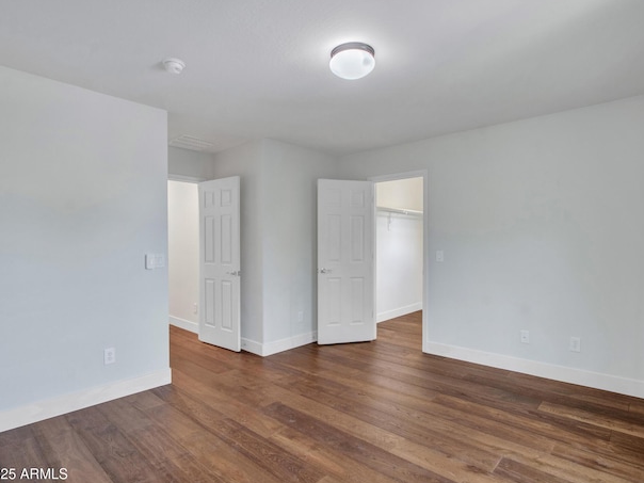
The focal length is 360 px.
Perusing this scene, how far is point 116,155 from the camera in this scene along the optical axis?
2988mm

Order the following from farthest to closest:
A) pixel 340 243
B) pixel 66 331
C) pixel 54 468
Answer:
pixel 340 243, pixel 66 331, pixel 54 468

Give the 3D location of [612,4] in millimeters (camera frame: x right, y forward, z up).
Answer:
(1455, 1793, 1184)

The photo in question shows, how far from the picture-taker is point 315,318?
4690 millimetres

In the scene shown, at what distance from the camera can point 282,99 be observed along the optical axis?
3.00 meters

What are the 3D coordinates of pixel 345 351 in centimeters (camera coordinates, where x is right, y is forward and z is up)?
(29, 429, -131)

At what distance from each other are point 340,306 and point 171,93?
3.02 metres

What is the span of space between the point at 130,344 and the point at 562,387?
148 inches

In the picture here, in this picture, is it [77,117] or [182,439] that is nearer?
[182,439]

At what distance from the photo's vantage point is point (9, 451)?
2217 mm

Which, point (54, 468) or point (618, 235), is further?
point (618, 235)

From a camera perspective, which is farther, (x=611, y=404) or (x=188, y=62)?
(x=611, y=404)

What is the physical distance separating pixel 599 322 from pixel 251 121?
365 cm

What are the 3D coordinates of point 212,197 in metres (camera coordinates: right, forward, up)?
(-1.35, 4.48, 0.54)

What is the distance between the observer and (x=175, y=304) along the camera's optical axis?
219 inches

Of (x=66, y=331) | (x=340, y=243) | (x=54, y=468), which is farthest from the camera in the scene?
(x=340, y=243)

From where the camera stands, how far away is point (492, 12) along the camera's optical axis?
1843mm

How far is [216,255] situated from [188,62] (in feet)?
8.18

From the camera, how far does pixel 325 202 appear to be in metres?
4.55

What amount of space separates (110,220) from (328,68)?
2.09 meters

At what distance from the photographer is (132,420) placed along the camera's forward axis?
2600mm

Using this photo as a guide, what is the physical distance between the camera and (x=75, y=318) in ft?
9.03

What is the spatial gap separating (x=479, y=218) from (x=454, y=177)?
20.7 inches
